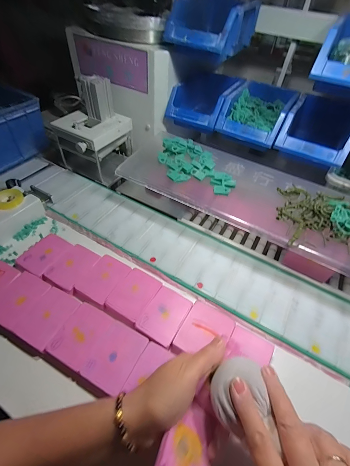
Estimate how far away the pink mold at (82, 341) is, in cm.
33.6
